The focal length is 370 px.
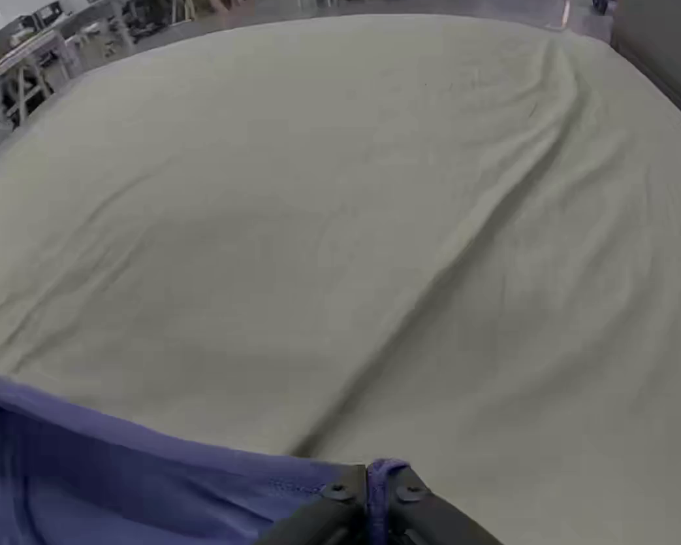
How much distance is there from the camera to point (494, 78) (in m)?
0.572

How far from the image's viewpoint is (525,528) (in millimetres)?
184

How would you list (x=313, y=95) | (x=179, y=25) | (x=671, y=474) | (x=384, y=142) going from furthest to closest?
(x=179, y=25)
(x=313, y=95)
(x=384, y=142)
(x=671, y=474)

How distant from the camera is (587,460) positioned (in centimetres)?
20.3

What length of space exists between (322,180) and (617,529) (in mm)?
438

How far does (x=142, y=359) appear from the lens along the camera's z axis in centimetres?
30.5

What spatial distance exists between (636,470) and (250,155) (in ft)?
1.767

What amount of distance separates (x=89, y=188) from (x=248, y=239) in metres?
0.362

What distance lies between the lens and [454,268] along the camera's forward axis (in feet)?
1.051

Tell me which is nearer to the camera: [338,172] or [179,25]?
[338,172]

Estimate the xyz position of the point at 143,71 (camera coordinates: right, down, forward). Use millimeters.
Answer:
(-580, -593, 899)

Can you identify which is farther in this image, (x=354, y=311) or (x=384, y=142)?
(x=384, y=142)

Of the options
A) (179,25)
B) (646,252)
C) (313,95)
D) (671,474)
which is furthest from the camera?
(179,25)

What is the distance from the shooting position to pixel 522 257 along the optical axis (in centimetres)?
31.9

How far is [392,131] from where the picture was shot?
474 mm

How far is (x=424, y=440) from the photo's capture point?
234mm

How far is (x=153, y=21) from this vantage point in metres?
3.733

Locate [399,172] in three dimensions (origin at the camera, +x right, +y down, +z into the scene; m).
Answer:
(0.066, -0.115, 0.414)

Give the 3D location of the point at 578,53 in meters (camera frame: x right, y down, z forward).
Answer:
(0.557, -0.551, 0.681)

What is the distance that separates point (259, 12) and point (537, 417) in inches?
174.45

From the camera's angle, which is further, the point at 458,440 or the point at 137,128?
the point at 137,128

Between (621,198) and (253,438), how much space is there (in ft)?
1.535

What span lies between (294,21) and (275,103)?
2.002 ft
